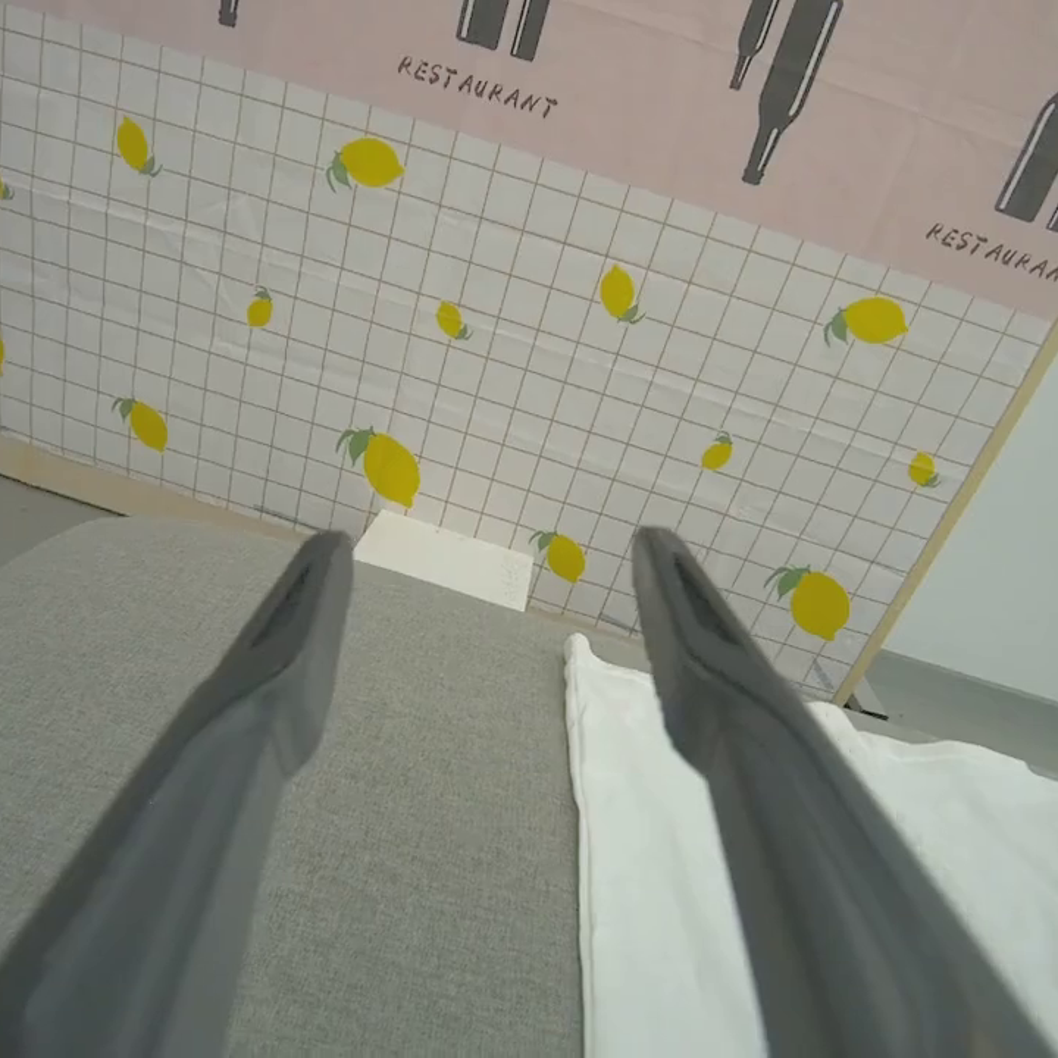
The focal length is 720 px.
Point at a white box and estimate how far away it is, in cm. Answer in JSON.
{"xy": [444, 559], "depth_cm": 92.7}
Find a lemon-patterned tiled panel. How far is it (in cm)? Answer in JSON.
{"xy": [487, 322], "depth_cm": 87.4}
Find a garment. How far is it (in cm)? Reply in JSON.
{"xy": [945, 825], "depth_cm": 36.2}
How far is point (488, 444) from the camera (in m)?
0.94
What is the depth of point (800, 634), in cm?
96.7
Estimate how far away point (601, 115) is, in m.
0.77
